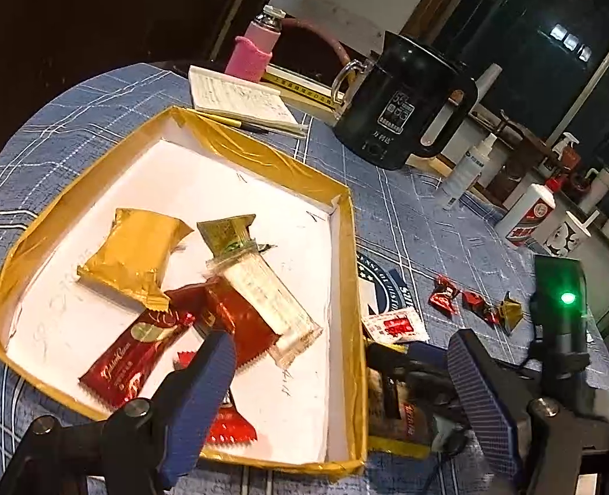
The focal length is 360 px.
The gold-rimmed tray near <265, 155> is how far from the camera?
Maybe 394 millimetres.
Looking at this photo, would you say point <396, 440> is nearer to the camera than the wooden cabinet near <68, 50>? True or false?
true
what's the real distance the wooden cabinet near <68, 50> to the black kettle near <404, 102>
About 1170 millimetres.
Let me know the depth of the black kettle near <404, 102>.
568 millimetres from the camera.
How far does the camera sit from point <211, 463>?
Roughly 173 millimetres from the viewpoint.
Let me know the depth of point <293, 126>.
About 546 millimetres.
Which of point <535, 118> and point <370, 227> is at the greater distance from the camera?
Looks like point <535, 118>.
